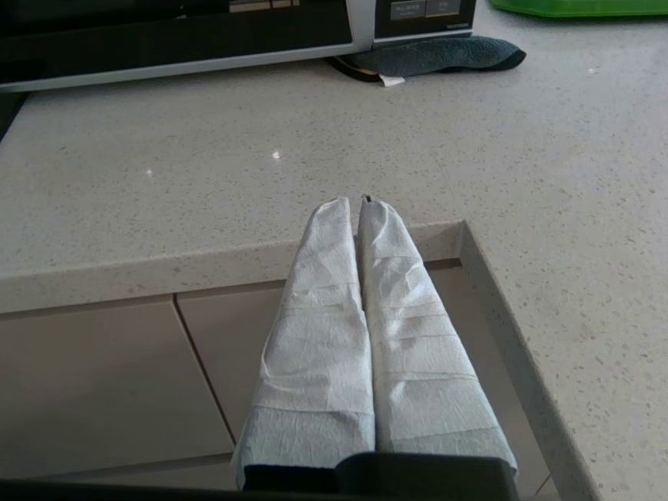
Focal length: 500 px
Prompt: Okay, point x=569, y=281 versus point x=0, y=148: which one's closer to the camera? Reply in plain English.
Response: Between point x=569, y=281 and point x=0, y=148, the one that comes first in depth is point x=569, y=281.

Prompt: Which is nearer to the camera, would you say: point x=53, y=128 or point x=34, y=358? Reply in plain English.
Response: Comparing point x=53, y=128 and point x=34, y=358, the smaller distance from the camera belongs to point x=34, y=358.

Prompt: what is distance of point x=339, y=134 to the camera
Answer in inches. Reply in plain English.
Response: Point x=339, y=134 appears at a camera distance of 17.0 inches.

